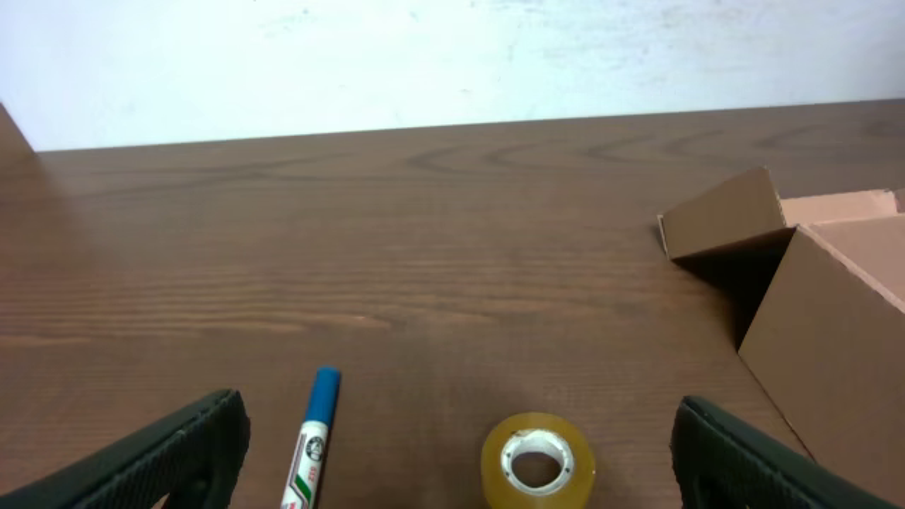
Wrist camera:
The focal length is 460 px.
(1) How does the arm need to move the fingertips, in the gripper frame, to reach the blue marker in mm? Just the number. Use signs: + is left and down and forward.
Solution: 79, 123, 116
(2) Up or down, in the image from the gripper's camera, to point the fingers at the tape?
Solution: down
(3) how far away is the tape from the camera in this shot
I need it in mm. Just the number.
Solution: 238
